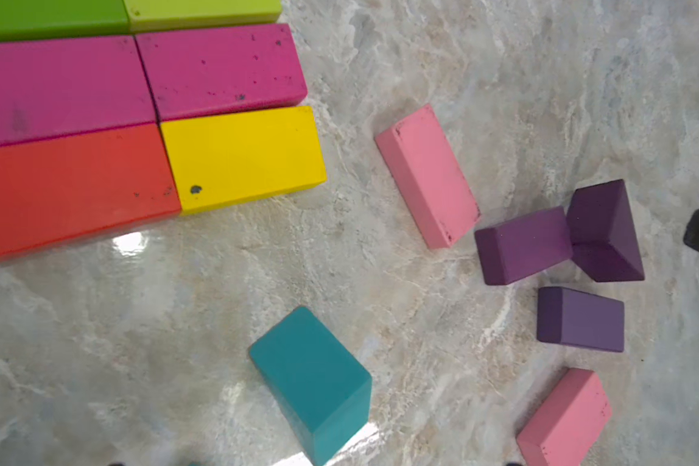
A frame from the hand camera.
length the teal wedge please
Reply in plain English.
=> A ruler laid along the teal wedge would read about 5.0 cm.
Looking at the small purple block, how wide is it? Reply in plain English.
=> From the image, the width of the small purple block is estimated at 3.0 cm.
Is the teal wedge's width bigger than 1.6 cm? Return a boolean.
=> true
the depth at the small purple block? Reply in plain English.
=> The distance between the camera and the small purple block comes out to 23.1 cm.
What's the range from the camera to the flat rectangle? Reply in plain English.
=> Seen from the camera, the flat rectangle lies at a depth of 13.7 cm.
